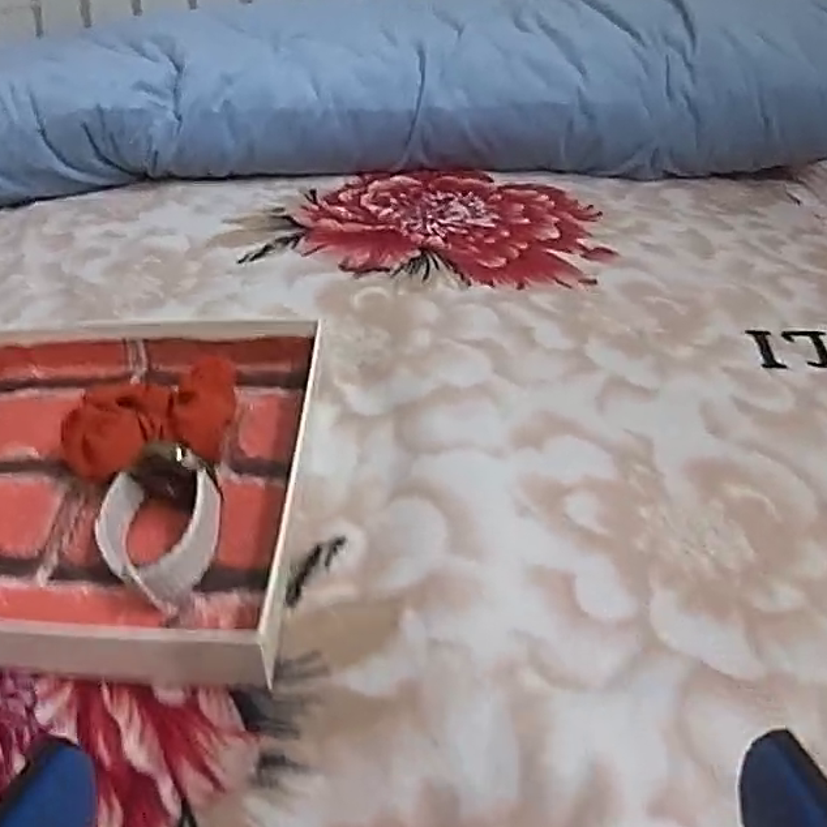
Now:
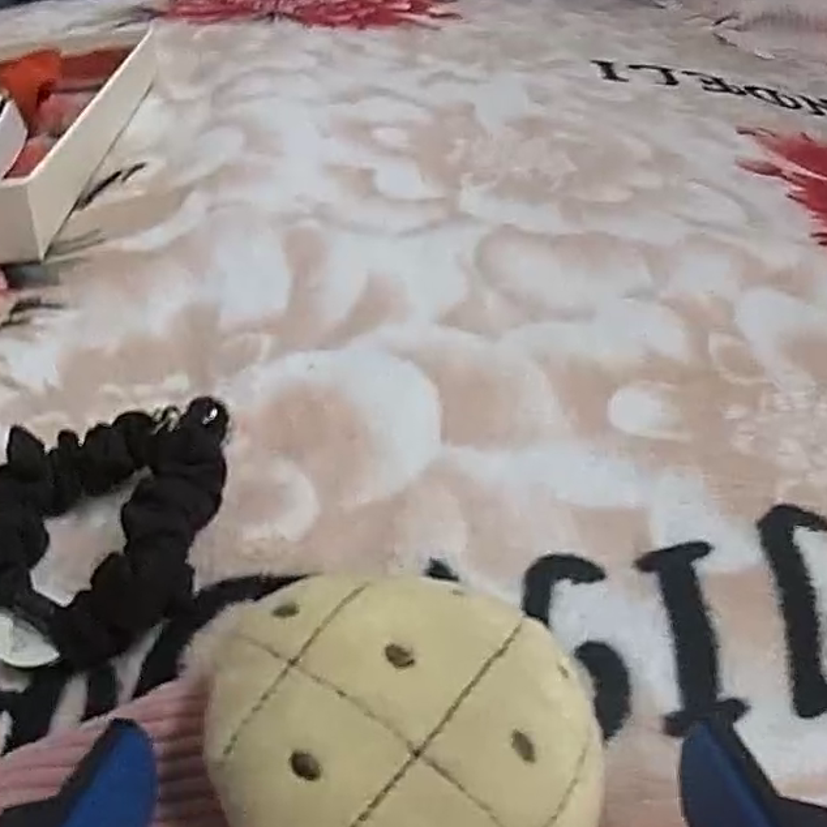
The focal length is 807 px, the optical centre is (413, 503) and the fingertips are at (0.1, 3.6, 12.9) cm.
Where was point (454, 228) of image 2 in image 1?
[654, 669]
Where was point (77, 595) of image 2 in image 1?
out of view
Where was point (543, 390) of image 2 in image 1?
out of view
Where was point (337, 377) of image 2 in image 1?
out of view
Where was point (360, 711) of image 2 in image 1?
out of view
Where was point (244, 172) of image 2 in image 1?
[454, 588]
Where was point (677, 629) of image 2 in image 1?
out of view
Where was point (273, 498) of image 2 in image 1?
out of view
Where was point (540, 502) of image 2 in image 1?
out of view
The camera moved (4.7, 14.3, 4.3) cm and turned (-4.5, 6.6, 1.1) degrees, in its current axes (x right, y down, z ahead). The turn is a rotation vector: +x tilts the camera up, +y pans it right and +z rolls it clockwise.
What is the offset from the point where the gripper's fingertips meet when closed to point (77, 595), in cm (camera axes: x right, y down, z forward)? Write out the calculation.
Same point in image 1: out of view, so can't triangulate
Estimated depth ≈ 15.2 cm
Right of the camera ≈ -6.8 cm
Down from the camera ≈ 1.9 cm
Offset = (right, down, depth) - fingertips = (-6.8, 1.9, 15.2) - (0.1, 3.6, 12.9) = (-6.9, -1.7, 2.3) cm
Between the fingers? no
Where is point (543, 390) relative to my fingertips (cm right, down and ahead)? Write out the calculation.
Same point in image 1: out of view, so can't triangulate
Estimated depth ≈ 22.0 cm
Right of the camera = (x - centre x) × depth / focal length = (543 - 413) × 22.0 / 807 = 3.5 cm
Down from the camera = (y - centre y) × depth / focal length = (390 - 503) × 22.0 / 807 = -3.1 cm
Offset = (right, down, depth) - fingertips = (3.5, -3.1, 22.0) - (0.1, 3.6, 12.9) = (3.4, -6.7, 9.1) cm
Between the fingers? no
